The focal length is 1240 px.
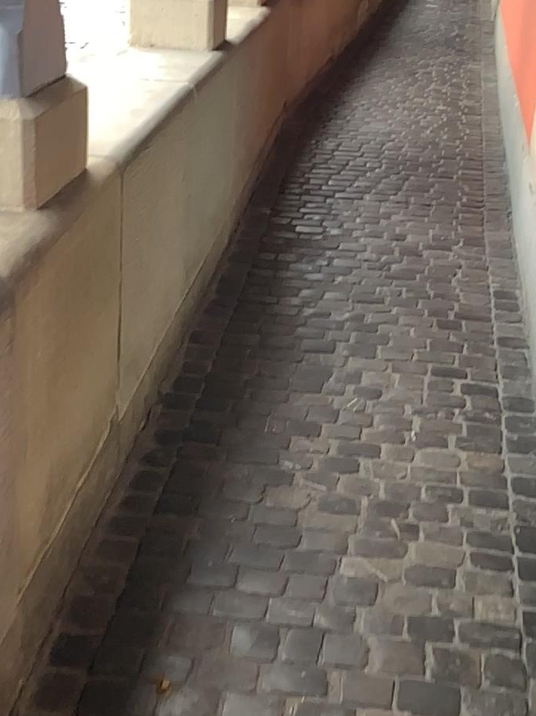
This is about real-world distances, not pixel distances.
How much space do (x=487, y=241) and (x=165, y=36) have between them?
4.57 ft

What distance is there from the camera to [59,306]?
2252 mm

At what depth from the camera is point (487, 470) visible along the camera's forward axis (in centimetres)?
289

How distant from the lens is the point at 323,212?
4.74 metres

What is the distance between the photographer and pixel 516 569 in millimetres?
2496

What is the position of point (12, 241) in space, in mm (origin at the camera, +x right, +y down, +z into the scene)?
(-397, -181, 1932)

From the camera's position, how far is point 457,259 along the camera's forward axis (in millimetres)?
4252

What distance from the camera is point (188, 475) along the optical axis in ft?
9.21

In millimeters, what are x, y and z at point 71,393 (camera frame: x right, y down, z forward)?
(-379, 69, 2405)

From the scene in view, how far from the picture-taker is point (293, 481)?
2.81 meters

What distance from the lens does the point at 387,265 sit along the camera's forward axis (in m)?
4.19

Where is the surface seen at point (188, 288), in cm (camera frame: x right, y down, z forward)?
(-24, -21, 378)

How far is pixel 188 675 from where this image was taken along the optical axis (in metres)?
2.14
